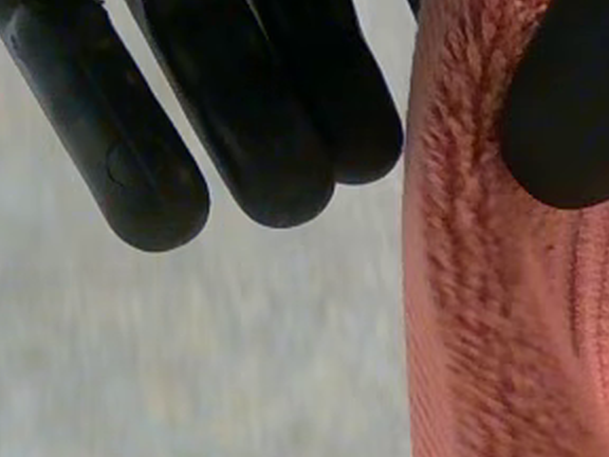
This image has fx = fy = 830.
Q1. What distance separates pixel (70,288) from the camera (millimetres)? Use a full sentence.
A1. The range from the camera to pixel (70,288) is 686 mm.

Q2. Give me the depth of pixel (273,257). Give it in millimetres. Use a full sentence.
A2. From where the picture was taken, pixel (273,257) is about 697 mm away.

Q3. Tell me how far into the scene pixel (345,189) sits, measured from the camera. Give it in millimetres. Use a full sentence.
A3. Looking through the camera, pixel (345,189) is about 700 mm away.

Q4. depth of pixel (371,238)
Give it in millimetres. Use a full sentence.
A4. The distance between the lens and pixel (371,238) is 702 mm.

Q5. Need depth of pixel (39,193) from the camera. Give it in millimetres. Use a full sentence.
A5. The estimated depth of pixel (39,193) from the camera is 684 mm.

